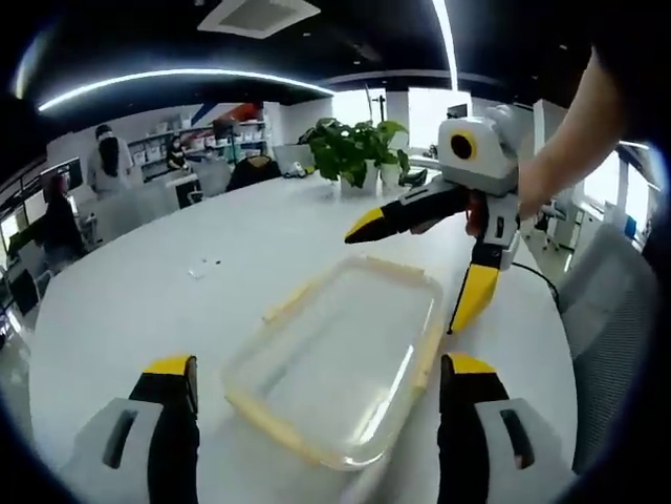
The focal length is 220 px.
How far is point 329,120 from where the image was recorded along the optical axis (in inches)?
28.71

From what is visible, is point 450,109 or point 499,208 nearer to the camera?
point 499,208

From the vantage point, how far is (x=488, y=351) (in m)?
0.181

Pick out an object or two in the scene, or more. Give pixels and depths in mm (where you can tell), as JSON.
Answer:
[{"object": "clear plastic food container", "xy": [341, 361]}, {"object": "potted plant", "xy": [351, 147], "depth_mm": 649}, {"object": "white table", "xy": [147, 305], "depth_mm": 260}, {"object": "grey chair", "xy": [612, 315]}]

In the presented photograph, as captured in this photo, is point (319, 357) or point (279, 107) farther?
point (279, 107)

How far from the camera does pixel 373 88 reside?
4.528 m

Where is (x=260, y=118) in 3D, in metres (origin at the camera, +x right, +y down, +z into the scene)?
(-1.877, -3.731, 5.081)

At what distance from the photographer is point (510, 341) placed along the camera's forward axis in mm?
183

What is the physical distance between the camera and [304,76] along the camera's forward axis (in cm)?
410.6

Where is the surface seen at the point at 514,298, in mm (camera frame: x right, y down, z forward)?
(284, 68, 246)

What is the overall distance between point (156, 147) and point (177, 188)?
9.295 ft

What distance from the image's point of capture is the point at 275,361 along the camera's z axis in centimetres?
19.7

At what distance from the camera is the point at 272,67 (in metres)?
3.431

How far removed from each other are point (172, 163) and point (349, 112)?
14.766 feet

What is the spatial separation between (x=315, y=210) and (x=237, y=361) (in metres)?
0.482

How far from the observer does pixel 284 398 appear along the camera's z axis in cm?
16.1

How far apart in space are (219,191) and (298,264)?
2384mm

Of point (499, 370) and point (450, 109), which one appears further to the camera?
point (450, 109)
